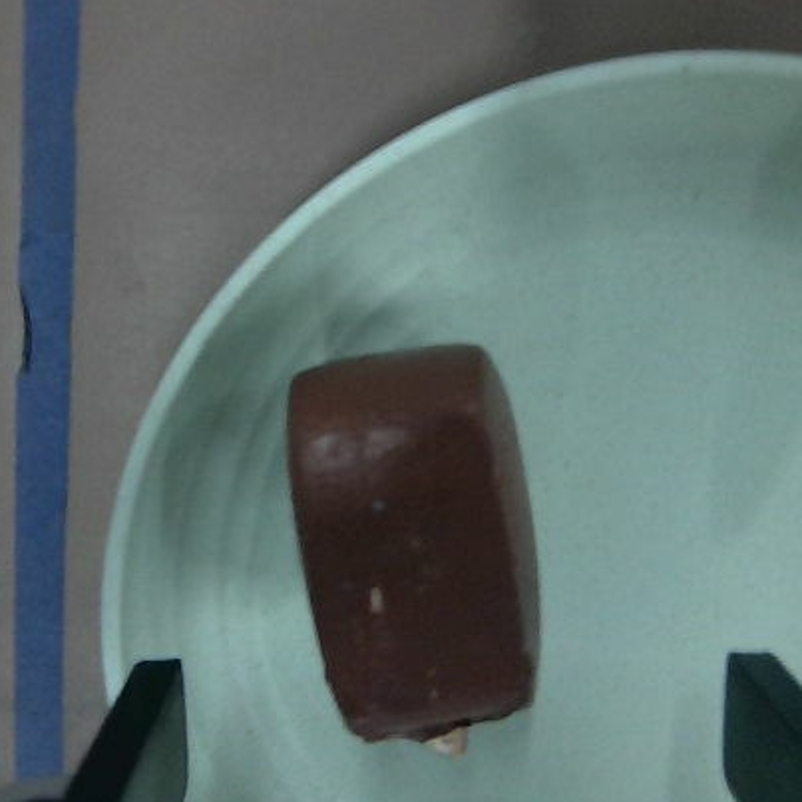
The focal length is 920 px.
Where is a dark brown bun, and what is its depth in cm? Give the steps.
Pixel: (412, 566)
Opposite edges: (387, 353), (447, 735)
Size in pixels = √((447 − 387)² + (735 − 353)²) = 387 px
Actual size ≈ 6.1 cm
Depth = focal length × actual size / size in pixels = 920 × 6.1 / 387 = 14.5 cm
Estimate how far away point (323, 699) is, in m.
0.185
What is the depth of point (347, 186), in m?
0.142
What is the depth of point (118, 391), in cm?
17.7
